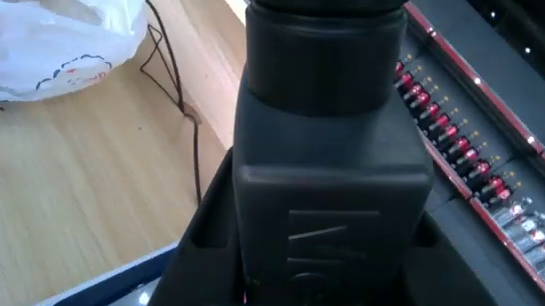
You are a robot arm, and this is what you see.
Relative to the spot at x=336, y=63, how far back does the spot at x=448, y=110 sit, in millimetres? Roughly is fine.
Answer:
1645 mm.
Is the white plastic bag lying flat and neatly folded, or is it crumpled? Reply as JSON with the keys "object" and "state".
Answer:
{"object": "white plastic bag", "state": "crumpled"}
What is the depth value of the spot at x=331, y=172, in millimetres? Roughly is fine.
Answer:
57 mm.
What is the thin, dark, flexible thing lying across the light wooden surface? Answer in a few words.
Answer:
A thin cable or cord
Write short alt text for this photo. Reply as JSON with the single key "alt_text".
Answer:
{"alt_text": "Wrist-camera view with a large black object in the center, a light wooden surface with a white plastic bag on the left, and a row of small red and black items on the right."}
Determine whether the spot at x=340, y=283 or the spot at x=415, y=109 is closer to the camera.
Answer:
The spot at x=340, y=283.
